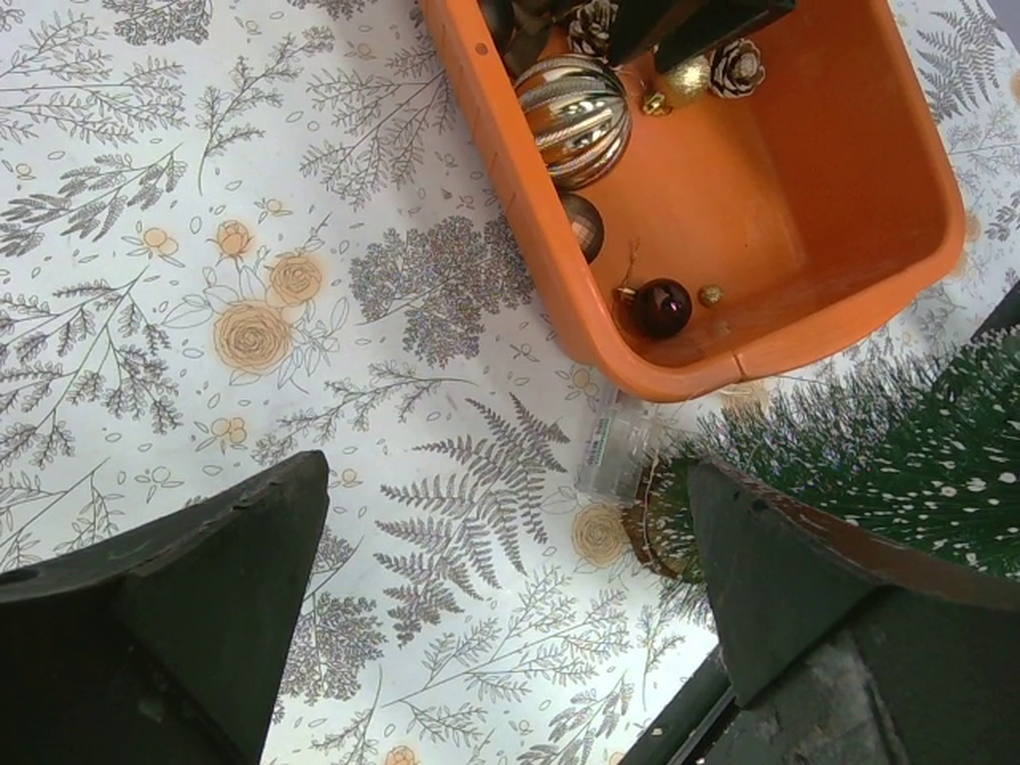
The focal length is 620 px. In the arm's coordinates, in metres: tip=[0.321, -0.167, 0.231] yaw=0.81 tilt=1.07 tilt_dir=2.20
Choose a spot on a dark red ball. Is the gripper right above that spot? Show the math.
Dark red ball: at (660, 306)
Going straight down, the gripper lands at: (384, 483)
Offset right in the image ~ 0.159 m
Offset up in the image ~ 0.110 m
Image right, in the arm's axes = (cos(yaw), sin(yaw)) = (cos(0.81), sin(0.81)) = (0.689, 0.724)
Image up, in the arm's axes = (-sin(yaw), cos(yaw)) = (-0.724, 0.689)
Move = offset right * image right + offset up * image up = 0.159 * (0.689, 0.724) + 0.110 * (-0.724, 0.689) = (0.030, 0.191) m
New position = tip + move = (0.321, -0.167) + (0.030, 0.191) = (0.351, 0.024) m
Length of the move = sqrt(0.030**2 + 0.191**2) = 0.193 m
Lined up (within 0.02 m)? 0.193 >= 0.02, so no
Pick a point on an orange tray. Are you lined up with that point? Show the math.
Orange tray: at (805, 195)
Going straight down, the gripper lands at: (384, 483)
Offset right in the image ~ 0.288 m
Offset up in the image ~ 0.211 m
Image right, in the arm's axes = (cos(yaw), sin(yaw)) = (cos(0.81), sin(0.81)) = (0.689, 0.724)
Image up, in the arm's axes = (-sin(yaw), cos(yaw)) = (-0.724, 0.689)
Move = offset right * image right + offset up * image up = 0.288 * (0.689, 0.724) + 0.211 * (-0.724, 0.689) = (0.046, 0.354) m
New position = tip + move = (0.321, -0.167) + (0.046, 0.354) = (0.367, 0.187) m
Length of the move = sqrt(0.046**2 + 0.354**2) = 0.357 m
Lined up (within 0.02 m)? 0.357 >= 0.02, so no
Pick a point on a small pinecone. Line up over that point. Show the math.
Small pinecone: at (738, 70)
Going straight down, the gripper lands at: (384, 483)
Offset right in the image ~ 0.223 m
Offset up in the image ~ 0.285 m
Image right, in the arm's axes = (cos(yaw), sin(yaw)) = (cos(0.81), sin(0.81)) = (0.689, 0.724)
Image up, in the arm's axes = (-sin(yaw), cos(yaw)) = (-0.724, 0.689)
Move = offset right * image right + offset up * image up = 0.223 * (0.689, 0.724) + 0.285 * (-0.724, 0.689) = (-0.053, 0.358) m
New position = tip + move = (0.321, -0.167) + (-0.053, 0.358) = (0.268, 0.191) m
Length of the move = sqrt((-0.053)**2 + 0.358**2) = 0.362 m
Lined up already (within 0.02 m)? 0.362 >= 0.02, so no
